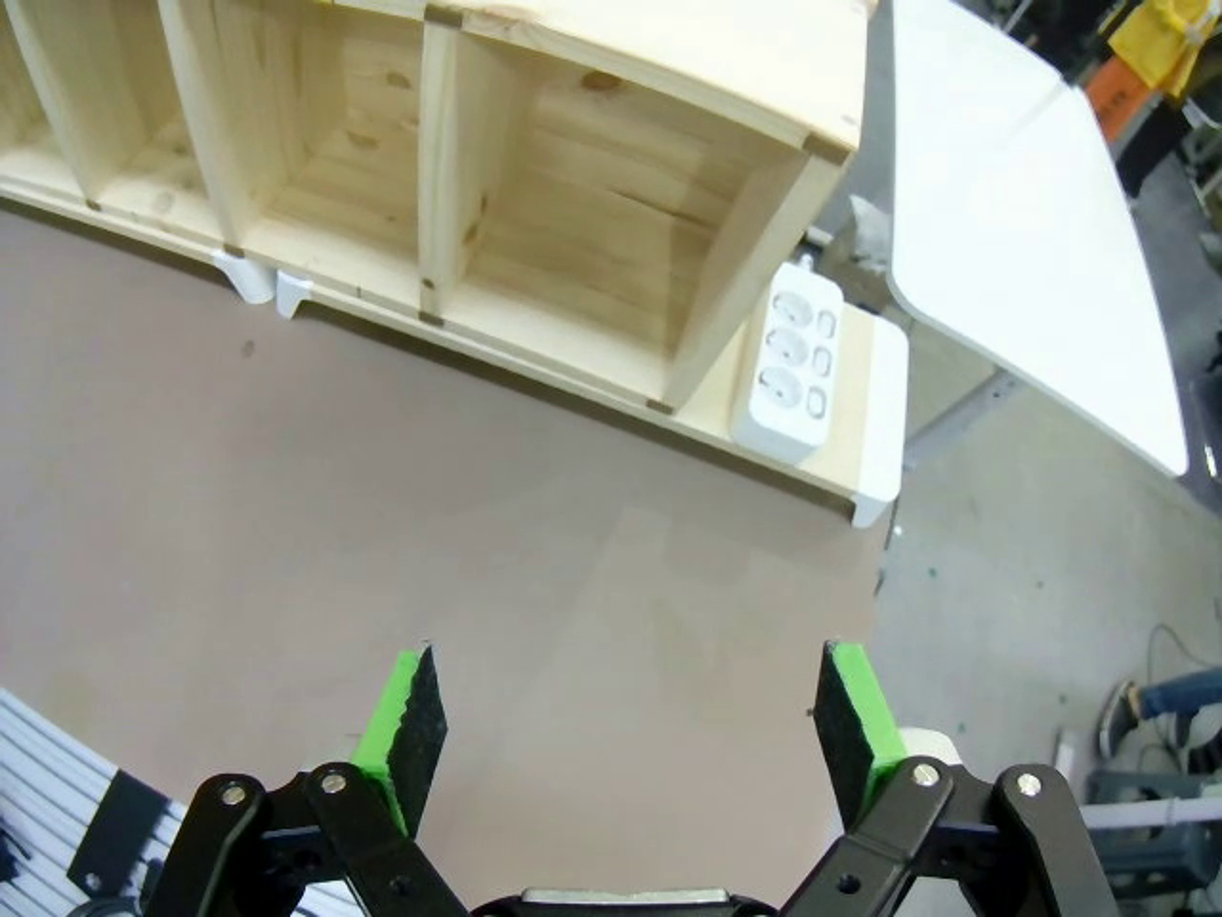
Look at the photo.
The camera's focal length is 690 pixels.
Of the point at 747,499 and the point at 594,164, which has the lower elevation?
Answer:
point at 747,499
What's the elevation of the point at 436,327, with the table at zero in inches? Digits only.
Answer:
2.2
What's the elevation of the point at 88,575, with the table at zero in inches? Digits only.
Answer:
0.0
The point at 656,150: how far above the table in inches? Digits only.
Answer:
5.6
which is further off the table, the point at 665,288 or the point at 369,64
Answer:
point at 369,64
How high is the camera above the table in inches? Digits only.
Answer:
20.0
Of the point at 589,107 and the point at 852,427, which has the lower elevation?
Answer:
point at 852,427
